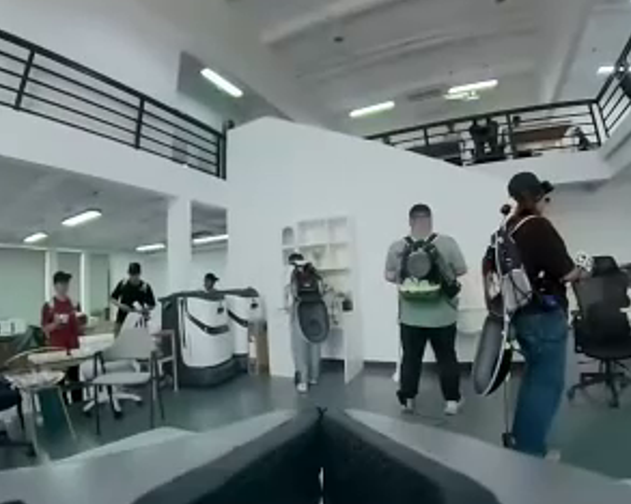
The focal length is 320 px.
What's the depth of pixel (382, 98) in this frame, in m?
roughly 7.53 m

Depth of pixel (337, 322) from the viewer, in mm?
roughly 3606 mm

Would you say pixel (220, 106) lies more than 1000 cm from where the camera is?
no

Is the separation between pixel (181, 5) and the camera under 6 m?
yes

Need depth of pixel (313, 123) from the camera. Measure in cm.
roughly 728 cm

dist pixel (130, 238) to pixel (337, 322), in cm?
roughly 510 cm

